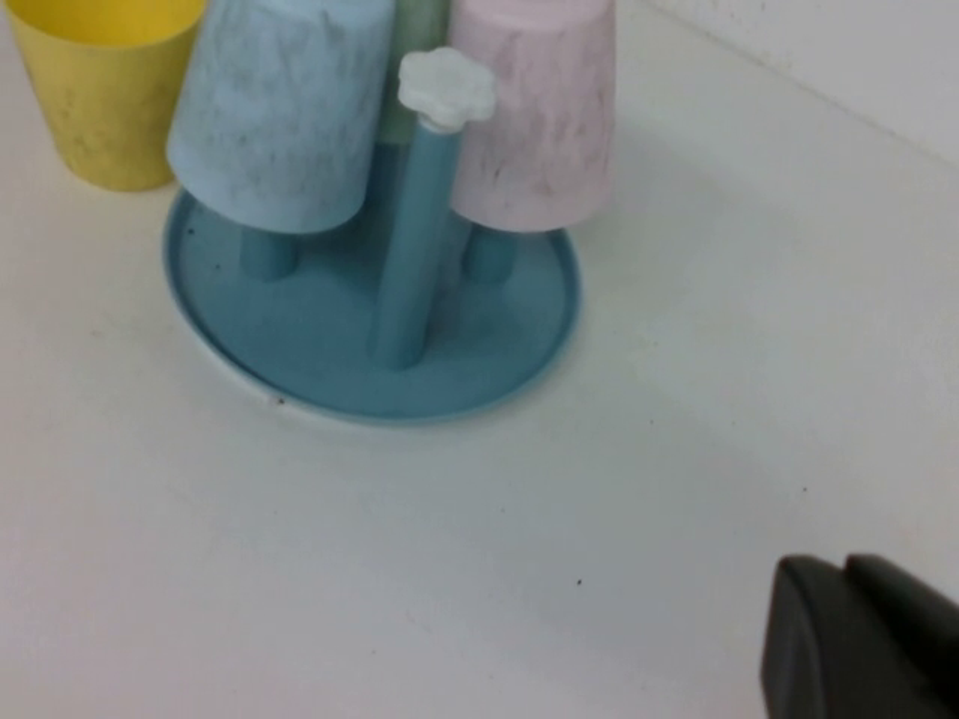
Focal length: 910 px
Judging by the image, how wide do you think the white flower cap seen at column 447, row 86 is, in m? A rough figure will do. about 0.03 m
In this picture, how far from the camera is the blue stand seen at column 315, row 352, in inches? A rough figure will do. about 15 in
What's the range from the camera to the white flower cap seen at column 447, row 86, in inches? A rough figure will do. about 11 in
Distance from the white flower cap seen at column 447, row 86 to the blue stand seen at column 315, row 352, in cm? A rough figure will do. about 14 cm
